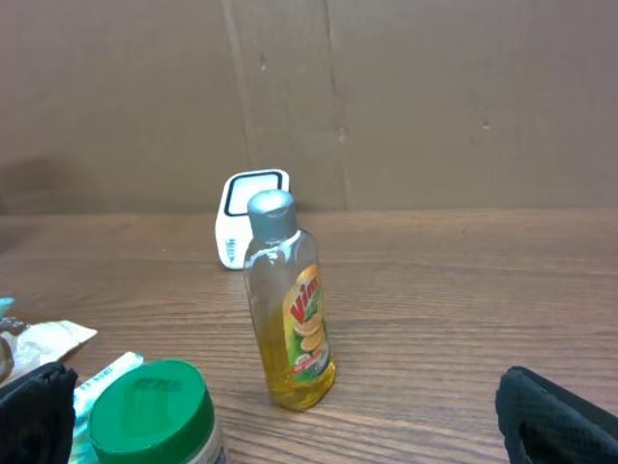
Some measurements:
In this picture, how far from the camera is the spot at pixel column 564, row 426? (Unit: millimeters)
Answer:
That's 74 mm.
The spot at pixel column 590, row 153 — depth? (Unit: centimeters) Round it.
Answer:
I'd say 53 cm.
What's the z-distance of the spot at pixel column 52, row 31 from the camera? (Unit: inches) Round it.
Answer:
Depth: 27 in.
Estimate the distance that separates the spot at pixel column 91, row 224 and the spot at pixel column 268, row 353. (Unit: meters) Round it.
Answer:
The distance is about 0.59 m.
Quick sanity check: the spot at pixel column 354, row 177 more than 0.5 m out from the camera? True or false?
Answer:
True.
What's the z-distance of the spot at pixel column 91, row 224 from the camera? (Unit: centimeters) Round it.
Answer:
About 75 cm.
